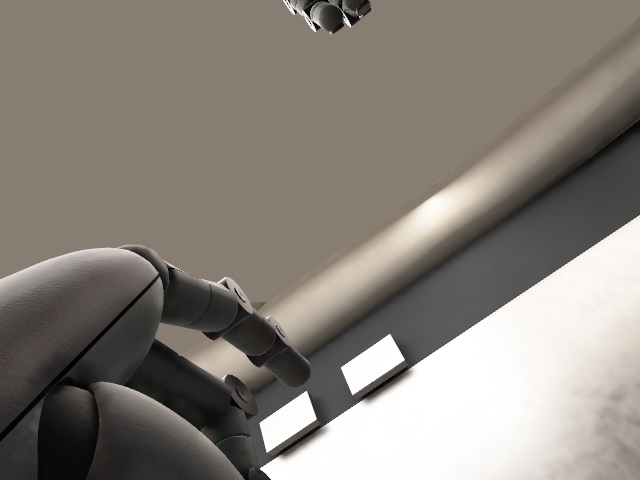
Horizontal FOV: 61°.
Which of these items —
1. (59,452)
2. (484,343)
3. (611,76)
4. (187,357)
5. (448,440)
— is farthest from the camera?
(187,357)

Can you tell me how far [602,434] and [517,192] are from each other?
3.269 ft

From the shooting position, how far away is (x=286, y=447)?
219.1cm

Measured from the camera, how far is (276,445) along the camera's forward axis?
2148mm

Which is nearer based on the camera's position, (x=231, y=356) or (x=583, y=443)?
(x=583, y=443)

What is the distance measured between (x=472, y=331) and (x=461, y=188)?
60.7 cm

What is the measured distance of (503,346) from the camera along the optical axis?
196.0 cm

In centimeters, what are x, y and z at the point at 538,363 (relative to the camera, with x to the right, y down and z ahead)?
(74.9, 42.3, 185.5)

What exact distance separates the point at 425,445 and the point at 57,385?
6.495 ft

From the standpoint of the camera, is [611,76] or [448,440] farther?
[611,76]

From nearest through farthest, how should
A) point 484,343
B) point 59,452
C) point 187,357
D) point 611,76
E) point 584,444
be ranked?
point 59,452
point 584,444
point 484,343
point 611,76
point 187,357

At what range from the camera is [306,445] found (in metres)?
2.15

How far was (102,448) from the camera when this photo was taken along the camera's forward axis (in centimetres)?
7.4

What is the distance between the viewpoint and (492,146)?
7.543 feet

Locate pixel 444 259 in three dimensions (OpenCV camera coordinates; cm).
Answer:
(53.7, 8.4, 233.4)

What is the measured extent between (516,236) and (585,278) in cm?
34.5

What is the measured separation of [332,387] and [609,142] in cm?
153.9

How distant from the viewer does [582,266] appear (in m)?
1.99

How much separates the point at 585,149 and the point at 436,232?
0.69 m

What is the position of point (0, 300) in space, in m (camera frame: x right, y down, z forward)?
(-0.050, 0.009, 0.084)

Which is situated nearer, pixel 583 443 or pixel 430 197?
pixel 583 443

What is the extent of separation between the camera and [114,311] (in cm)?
9.8

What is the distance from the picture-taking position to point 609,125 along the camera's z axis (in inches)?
85.60
